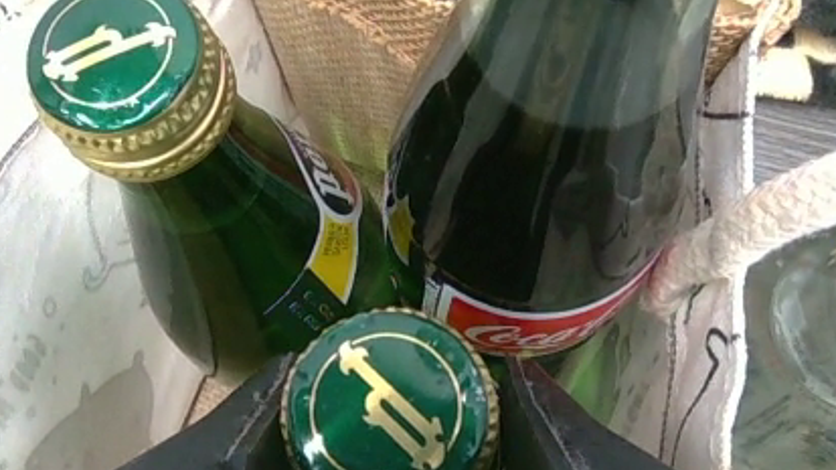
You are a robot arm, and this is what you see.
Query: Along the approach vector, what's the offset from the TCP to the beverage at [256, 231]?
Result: 0.023 m ahead.
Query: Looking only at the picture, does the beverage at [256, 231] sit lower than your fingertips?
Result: No.
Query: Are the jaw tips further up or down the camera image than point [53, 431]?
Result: The jaw tips are further up in the camera image.
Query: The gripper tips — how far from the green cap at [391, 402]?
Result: About 0.033 m from the green cap at [391, 402].
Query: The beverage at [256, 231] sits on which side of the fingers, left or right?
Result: Easy: left.
